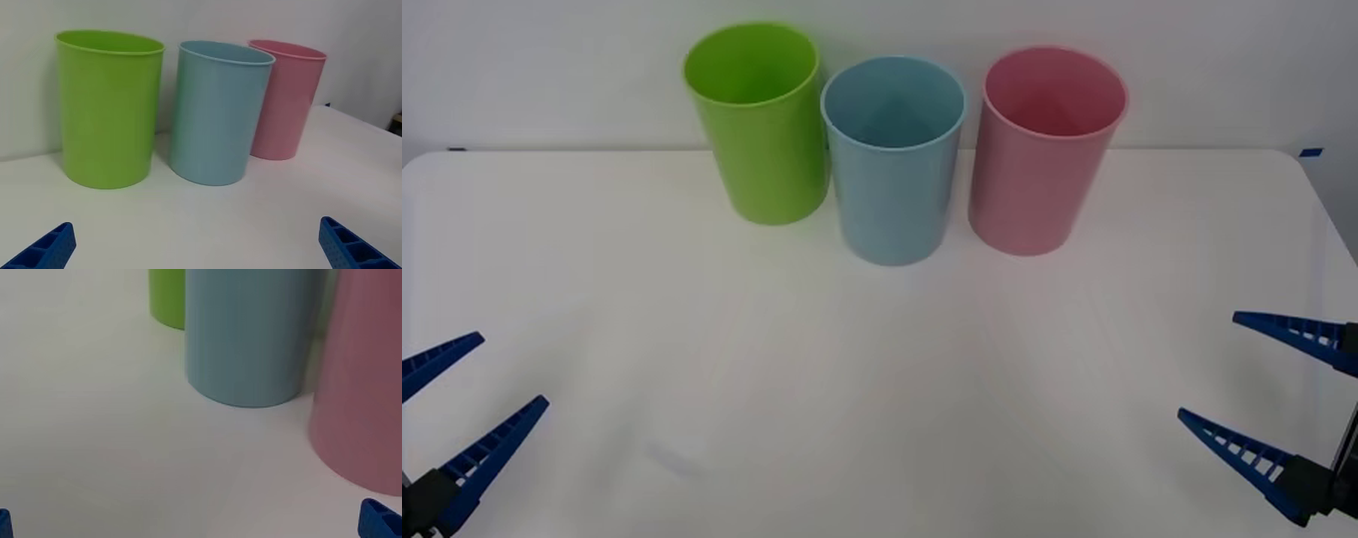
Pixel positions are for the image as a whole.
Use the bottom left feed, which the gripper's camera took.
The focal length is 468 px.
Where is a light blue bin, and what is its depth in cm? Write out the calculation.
Position in the image: (257, 294)
Edge pixels: (186, 290), (324, 290)
Span in pixels = 324 - 186 = 138 px
Actual span: about 14.6 cm
Depth = focal length * actual span / span in pixels = 468 * 14.6 / 138 = 49.5 cm
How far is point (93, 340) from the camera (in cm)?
65.3
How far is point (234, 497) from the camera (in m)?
0.427
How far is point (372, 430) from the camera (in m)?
0.404
